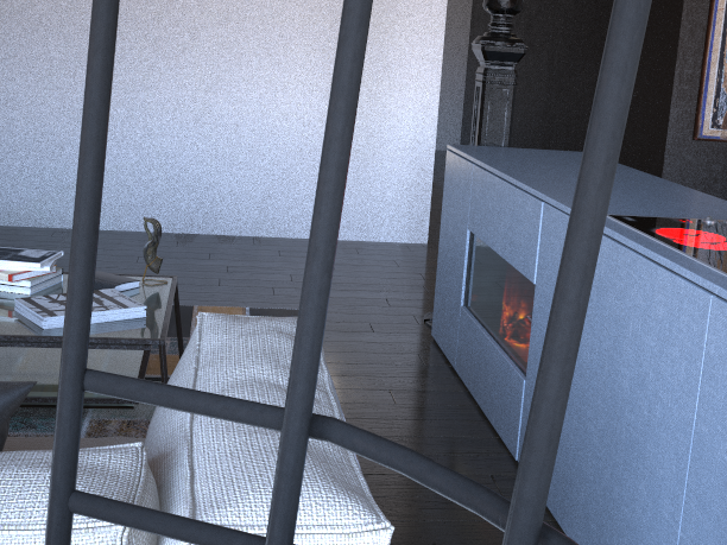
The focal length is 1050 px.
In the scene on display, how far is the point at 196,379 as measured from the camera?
6.25ft

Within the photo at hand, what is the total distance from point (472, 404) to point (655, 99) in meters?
3.86

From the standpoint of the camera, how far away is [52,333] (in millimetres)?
2870

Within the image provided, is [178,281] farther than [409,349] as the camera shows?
Yes

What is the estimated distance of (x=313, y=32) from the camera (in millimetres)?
6269

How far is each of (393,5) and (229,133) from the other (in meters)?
1.25

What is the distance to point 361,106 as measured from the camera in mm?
6404

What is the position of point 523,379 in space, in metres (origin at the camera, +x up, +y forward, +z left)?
(-0.32, 3.19, -0.48)

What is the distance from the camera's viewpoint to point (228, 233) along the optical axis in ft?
21.3

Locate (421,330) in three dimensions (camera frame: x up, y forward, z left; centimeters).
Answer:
(-26, 465, -26)

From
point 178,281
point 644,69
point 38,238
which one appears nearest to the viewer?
point 178,281

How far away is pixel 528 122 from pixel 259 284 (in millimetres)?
5132

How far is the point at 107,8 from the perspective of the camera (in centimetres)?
48

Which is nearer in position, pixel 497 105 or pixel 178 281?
pixel 497 105

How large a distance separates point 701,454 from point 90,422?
6.57ft

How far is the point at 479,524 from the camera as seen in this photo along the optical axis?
2.82 metres

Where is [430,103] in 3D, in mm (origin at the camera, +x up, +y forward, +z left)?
(1039, 6459, -414)

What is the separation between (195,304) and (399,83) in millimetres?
2266

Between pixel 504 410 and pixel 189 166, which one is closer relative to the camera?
pixel 504 410

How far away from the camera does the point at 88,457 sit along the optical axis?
1.48 metres

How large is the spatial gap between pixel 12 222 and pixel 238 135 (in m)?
1.43

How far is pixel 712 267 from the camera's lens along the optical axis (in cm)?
212

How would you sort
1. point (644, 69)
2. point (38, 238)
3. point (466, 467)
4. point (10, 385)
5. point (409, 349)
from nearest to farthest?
point (10, 385)
point (466, 467)
point (409, 349)
point (38, 238)
point (644, 69)
